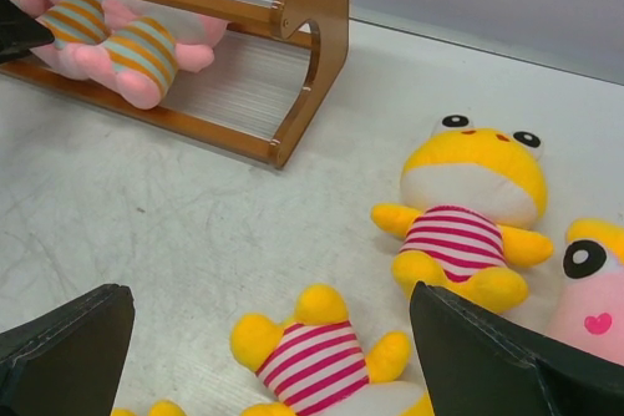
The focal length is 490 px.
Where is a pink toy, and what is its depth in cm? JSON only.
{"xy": [613, 315], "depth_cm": 28.3}
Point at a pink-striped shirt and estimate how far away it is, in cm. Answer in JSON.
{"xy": [314, 370], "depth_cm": 34.8}
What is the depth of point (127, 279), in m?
0.48
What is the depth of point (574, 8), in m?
0.51
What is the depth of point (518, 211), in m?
0.39
